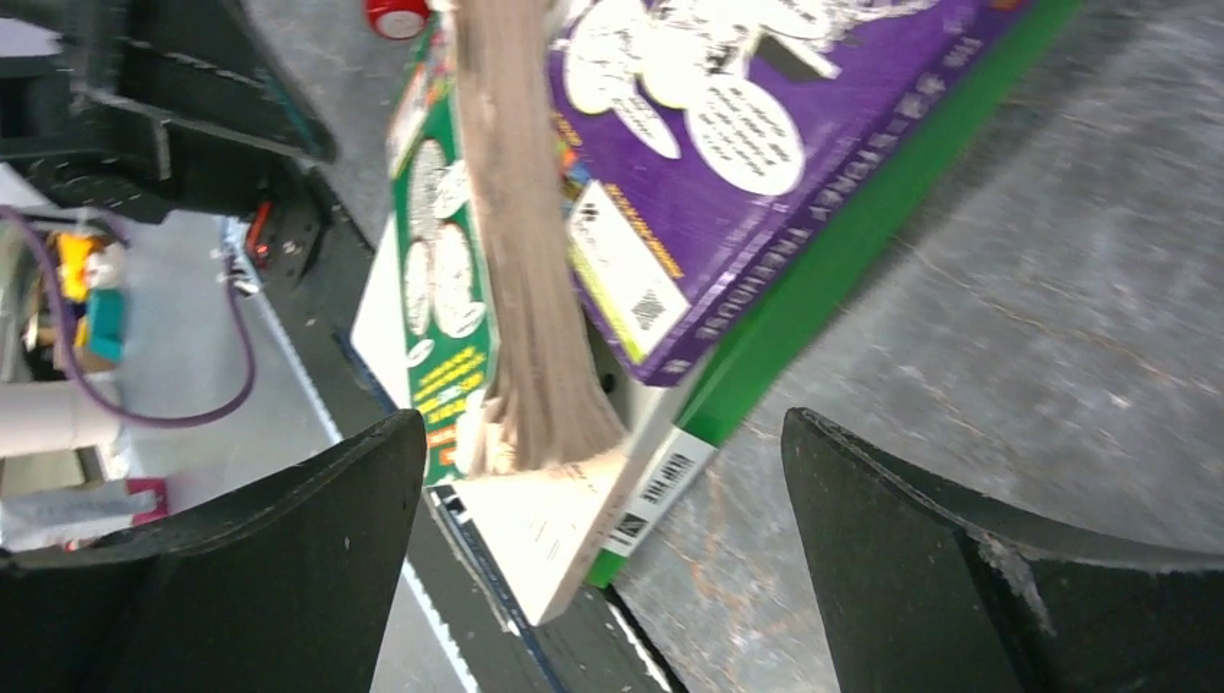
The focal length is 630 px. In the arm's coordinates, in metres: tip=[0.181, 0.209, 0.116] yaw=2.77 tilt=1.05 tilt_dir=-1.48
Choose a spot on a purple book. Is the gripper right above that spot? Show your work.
Purple book: pixel (741, 104)
Spot straight below the gripper: (780, 392)
Error right in the picture ≈ 0.010 m (as if seen from straight overhead; perspective puts the point's pixel left of the landing spot)
Error up in the picture ≈ 0.089 m
Picture right, in the arm's axes = (cos(yaw), sin(yaw)) = (cos(2.77), sin(2.77)) = (-0.932, 0.363)
Picture up, in the arm's axes = (-sin(yaw), cos(yaw)) = (-0.363, -0.932)
Move = error right × picture right + error up × picture up = 0.010 × (-0.932, 0.363) + 0.089 × (-0.363, -0.932) = (-0.042, -0.079) m
Target = tip + move = (0.181, 0.209) + (-0.042, -0.079) = (0.139, 0.130) m
Distance to move = √((-0.042)² + (-0.079)²) = 0.089 m
Lined up (within 0.02 m)? 0.089 ≥ 0.02, so no
